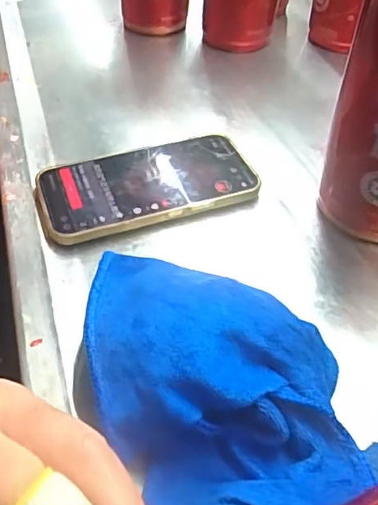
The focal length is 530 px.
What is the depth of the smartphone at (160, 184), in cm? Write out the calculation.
Edge pixels: (38, 214), (251, 167)
Actual size across the line of sight: about 16.4 cm
Apparent size = sqrt((251 - 38)^2 + (214 - 167)^2) = 218 px
Distance = focal length * actual size / apparent size = 530 * 16.4 / 218 = 39.9 cm
